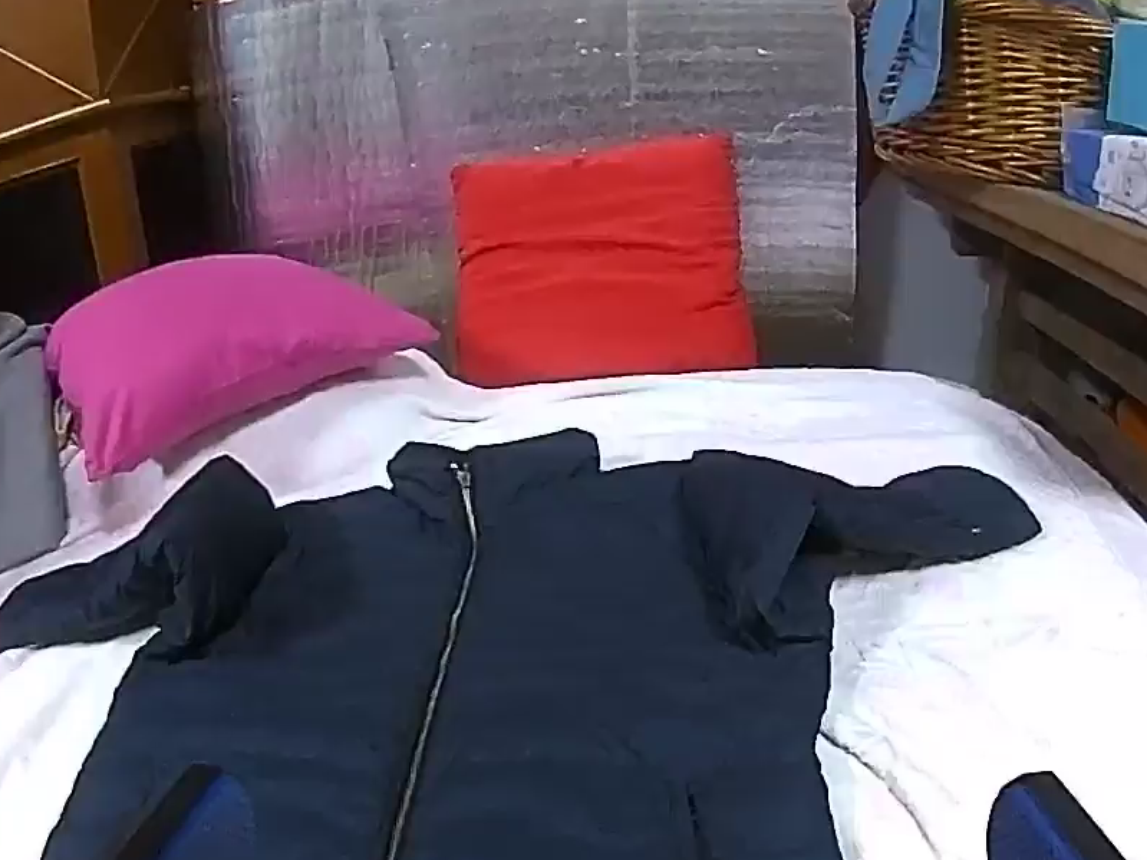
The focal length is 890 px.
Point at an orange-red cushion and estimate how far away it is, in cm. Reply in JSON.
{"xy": [595, 263], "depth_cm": 112.7}
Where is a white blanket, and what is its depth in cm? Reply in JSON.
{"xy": [1057, 684], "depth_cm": 50.8}
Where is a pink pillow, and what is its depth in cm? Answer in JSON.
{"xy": [180, 348], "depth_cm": 78.2}
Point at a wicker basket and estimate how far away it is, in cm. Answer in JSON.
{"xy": [1017, 62], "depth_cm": 74.8}
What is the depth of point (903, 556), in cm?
64.6
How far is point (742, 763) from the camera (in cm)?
45.2
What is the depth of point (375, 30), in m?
1.095
